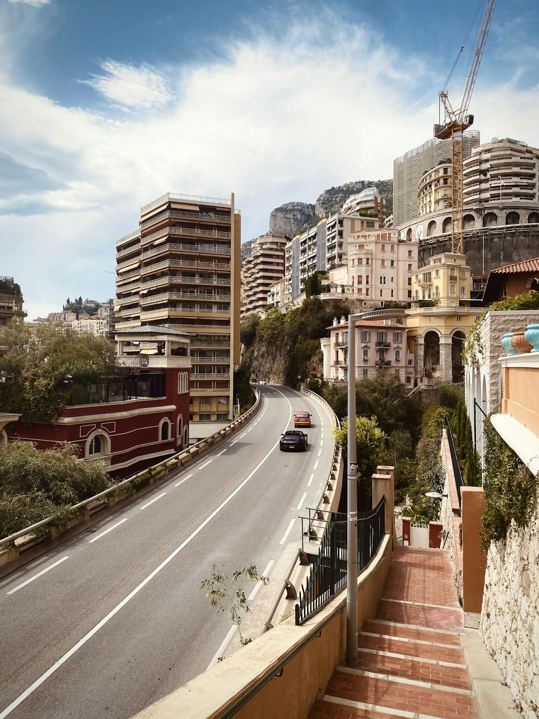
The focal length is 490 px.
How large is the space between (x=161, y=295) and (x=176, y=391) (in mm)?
29230

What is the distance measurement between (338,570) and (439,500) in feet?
51.0

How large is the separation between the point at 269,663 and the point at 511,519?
408 cm

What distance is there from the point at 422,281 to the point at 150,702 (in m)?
66.5

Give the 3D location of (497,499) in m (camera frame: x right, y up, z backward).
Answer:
(3.42, -2.10, -7.29)

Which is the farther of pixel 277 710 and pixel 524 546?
pixel 524 546

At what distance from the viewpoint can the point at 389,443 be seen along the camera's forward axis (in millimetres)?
44906

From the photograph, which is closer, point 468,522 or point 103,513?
point 468,522

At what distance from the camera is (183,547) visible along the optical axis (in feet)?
51.8

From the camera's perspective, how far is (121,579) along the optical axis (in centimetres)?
1347

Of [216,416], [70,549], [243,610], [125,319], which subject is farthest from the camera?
[125,319]

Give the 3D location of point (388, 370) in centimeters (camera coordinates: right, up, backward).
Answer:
(1479, -134, -6022)

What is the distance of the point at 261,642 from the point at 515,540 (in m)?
3.63

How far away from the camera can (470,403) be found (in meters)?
22.8

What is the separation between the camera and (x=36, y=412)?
24.1 metres

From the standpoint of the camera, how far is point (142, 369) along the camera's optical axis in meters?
31.4

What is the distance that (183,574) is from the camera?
13.9 m

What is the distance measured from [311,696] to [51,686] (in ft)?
19.0

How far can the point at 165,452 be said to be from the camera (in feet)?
102

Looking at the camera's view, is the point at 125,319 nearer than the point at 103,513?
No

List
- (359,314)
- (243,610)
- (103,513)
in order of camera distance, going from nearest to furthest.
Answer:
(359,314), (243,610), (103,513)

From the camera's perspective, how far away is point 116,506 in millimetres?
19812

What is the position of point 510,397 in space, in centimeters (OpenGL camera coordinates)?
(465, -73, -938)
